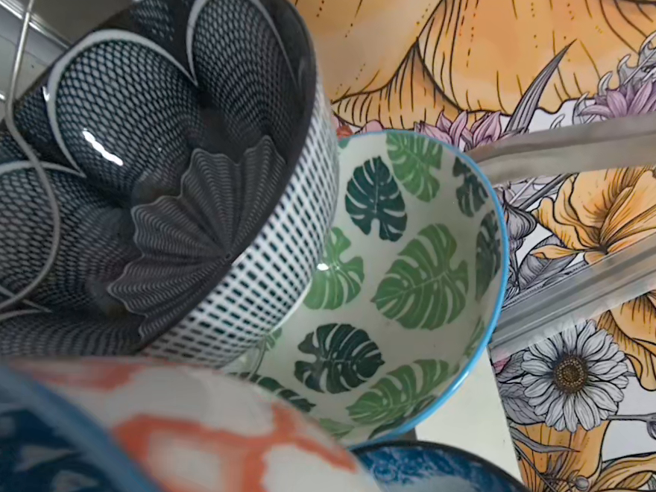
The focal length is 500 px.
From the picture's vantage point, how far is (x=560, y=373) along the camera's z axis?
531mm

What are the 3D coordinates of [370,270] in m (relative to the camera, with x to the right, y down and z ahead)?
(0.021, 0.012, 0.236)

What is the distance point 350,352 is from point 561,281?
402 millimetres

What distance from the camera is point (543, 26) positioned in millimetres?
308

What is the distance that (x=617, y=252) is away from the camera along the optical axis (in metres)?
0.506

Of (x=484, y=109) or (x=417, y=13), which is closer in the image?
(x=417, y=13)

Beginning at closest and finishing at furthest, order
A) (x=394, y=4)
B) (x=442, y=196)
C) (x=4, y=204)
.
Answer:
(x=4, y=204), (x=442, y=196), (x=394, y=4)

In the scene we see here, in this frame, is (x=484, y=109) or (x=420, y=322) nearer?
(x=420, y=322)

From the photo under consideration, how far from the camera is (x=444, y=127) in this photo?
1.187ft

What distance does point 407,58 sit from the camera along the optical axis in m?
0.320

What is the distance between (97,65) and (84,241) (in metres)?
0.050

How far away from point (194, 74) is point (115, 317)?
76 millimetres

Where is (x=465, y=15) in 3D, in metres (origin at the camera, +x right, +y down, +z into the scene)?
(0.080, -0.119, 0.301)

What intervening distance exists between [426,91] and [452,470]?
0.835ft

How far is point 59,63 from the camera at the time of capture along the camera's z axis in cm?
18.3

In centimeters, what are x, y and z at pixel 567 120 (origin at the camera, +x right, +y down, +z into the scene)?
(17.8, -8.6, 36.6)

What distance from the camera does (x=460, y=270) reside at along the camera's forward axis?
198mm

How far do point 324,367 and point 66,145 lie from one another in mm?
115

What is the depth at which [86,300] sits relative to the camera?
6.54 inches

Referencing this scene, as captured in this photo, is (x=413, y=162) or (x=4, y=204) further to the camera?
(x=413, y=162)

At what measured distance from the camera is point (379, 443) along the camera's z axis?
0.475 feet

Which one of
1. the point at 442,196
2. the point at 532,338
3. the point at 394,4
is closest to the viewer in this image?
the point at 442,196
